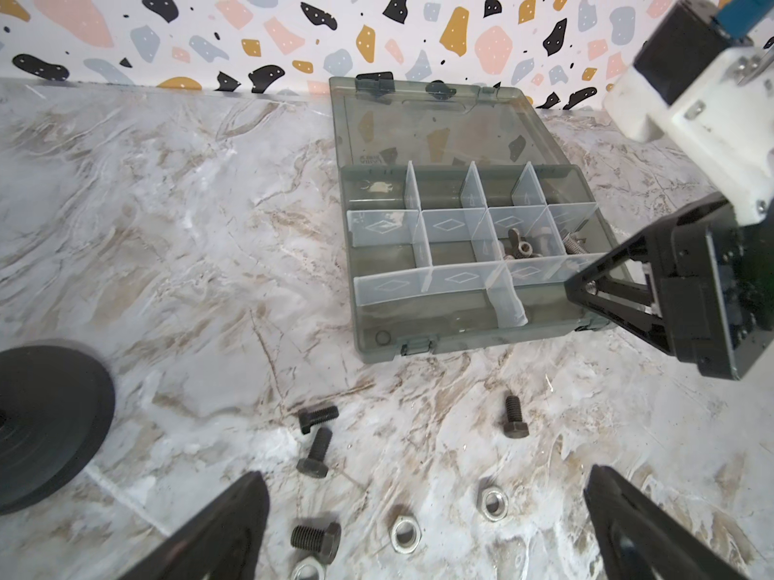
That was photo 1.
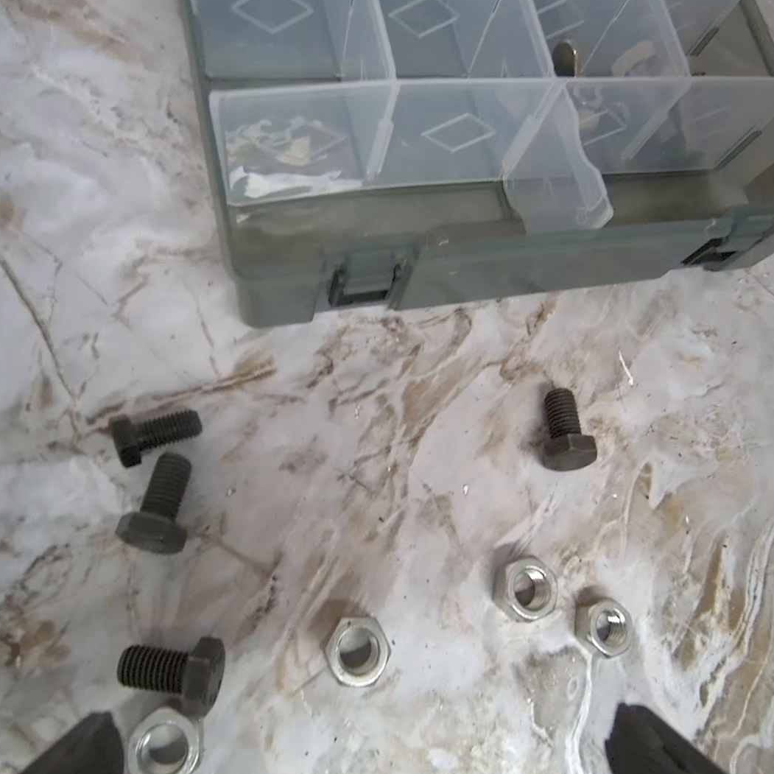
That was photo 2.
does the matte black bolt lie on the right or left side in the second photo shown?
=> Right.
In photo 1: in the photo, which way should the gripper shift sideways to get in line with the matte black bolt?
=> Right.
